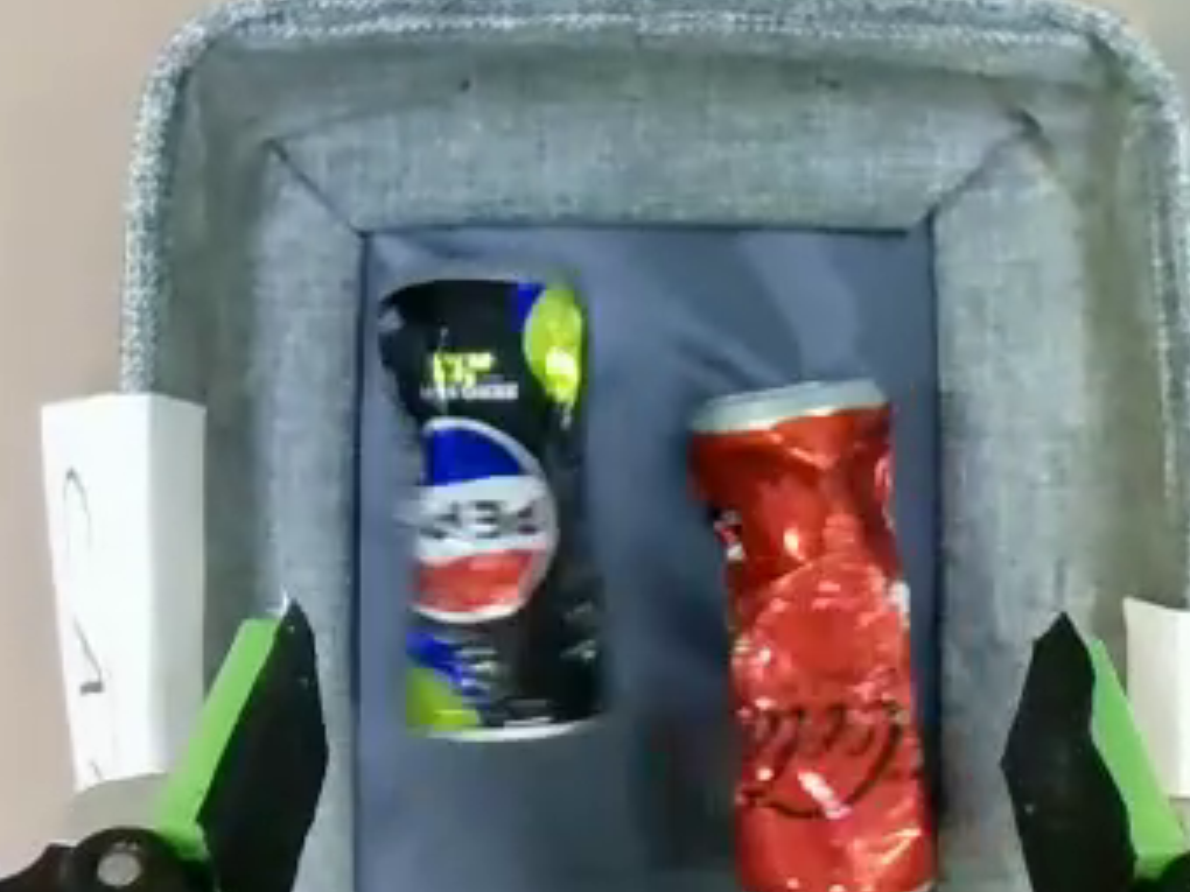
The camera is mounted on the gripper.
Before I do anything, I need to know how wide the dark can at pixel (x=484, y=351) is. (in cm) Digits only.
4.0
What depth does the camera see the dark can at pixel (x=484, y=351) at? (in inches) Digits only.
11.4
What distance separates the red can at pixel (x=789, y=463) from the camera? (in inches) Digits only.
11.6
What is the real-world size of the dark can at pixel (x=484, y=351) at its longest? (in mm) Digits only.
104
